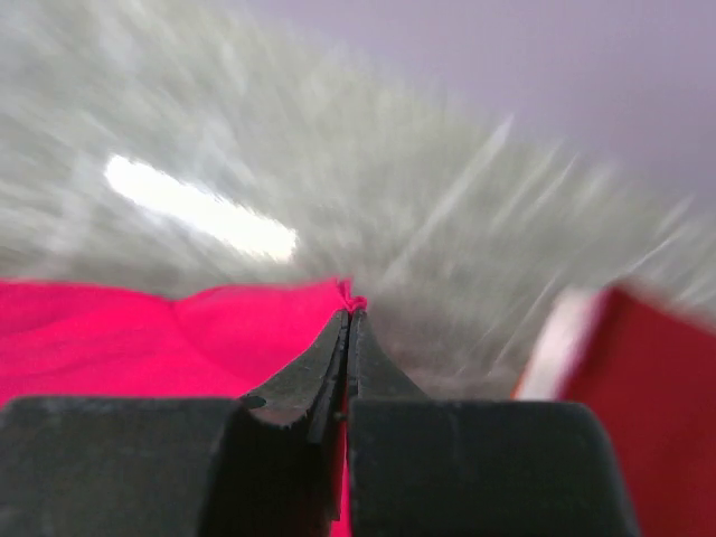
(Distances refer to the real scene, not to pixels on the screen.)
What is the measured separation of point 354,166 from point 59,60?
26.2cm

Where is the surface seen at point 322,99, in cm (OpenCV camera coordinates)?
(-3.6, -13.8, 36.2)

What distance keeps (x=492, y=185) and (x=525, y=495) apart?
354 millimetres

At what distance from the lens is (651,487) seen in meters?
0.260

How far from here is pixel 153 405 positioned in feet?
0.112

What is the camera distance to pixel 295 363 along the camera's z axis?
0.320 feet

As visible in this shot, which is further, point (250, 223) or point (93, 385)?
point (250, 223)

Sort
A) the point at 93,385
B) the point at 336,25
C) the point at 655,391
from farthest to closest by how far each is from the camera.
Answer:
the point at 336,25
the point at 93,385
the point at 655,391

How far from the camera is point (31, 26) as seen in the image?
1.193ft

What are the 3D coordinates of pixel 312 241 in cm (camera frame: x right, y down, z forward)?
(-4.5, -2.1, 36.2)

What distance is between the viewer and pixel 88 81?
364mm

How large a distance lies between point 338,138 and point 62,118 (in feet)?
0.761

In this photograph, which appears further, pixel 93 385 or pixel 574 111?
pixel 574 111

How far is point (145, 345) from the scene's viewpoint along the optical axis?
324mm

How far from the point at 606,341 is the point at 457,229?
142 mm

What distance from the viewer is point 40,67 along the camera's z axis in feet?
1.193

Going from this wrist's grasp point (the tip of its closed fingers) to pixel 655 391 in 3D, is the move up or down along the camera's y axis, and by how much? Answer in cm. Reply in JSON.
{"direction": "down", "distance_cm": 5.7}

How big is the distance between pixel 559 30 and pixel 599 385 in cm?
26.9

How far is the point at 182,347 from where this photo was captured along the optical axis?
326mm

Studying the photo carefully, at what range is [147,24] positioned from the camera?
14.29 inches

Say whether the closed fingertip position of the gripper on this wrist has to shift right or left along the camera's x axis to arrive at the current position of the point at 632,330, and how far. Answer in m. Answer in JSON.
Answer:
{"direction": "right", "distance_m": 0.163}

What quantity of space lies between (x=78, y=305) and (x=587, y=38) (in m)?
0.440

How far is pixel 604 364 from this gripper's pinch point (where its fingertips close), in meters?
0.189

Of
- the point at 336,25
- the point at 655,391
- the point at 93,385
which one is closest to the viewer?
the point at 655,391

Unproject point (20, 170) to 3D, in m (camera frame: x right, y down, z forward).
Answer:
(-0.289, -0.080, 0.364)

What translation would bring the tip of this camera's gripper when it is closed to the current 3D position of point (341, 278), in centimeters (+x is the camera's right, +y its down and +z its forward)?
(-1.5, -0.9, 21.3)

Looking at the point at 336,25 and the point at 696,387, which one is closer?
the point at 696,387
